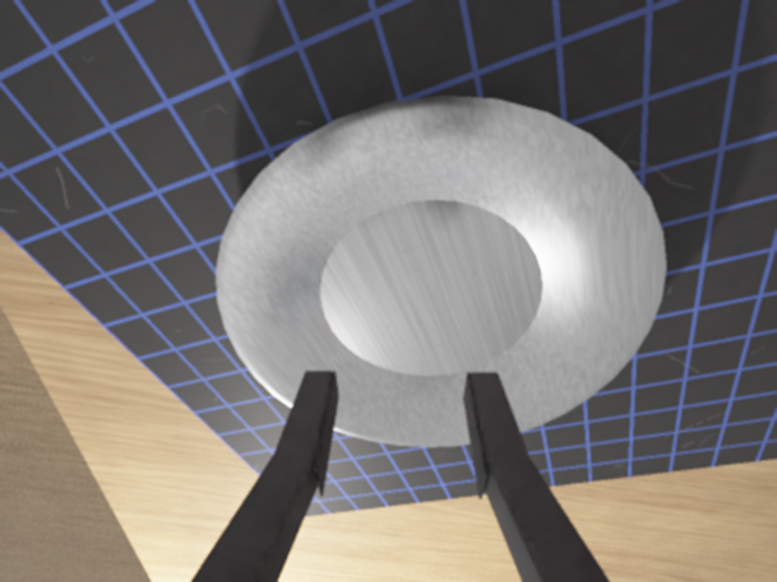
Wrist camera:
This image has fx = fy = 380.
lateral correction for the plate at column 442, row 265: Right.
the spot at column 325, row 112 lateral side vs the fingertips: Left.
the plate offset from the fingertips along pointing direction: 58 millimetres.
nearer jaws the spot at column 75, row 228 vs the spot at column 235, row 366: The spot at column 235, row 366.
